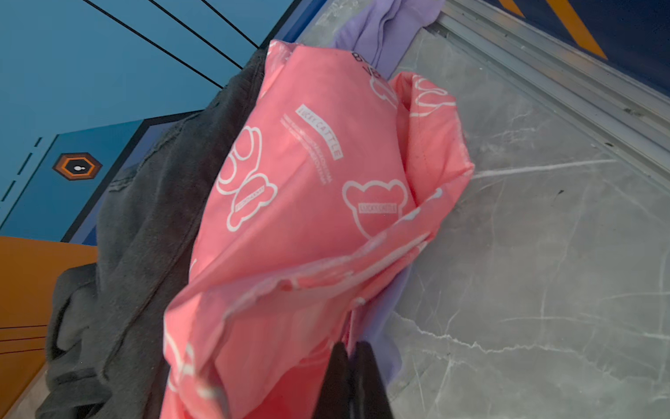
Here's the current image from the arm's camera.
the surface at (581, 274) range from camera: 6.9 inches.
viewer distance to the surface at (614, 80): 8.6 inches.
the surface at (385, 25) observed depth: 11.8 inches.
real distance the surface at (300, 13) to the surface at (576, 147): 14.2 inches.
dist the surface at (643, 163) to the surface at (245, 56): 16.8 inches.
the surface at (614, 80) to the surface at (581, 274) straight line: 6.3 inches.
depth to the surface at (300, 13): 15.5 inches.
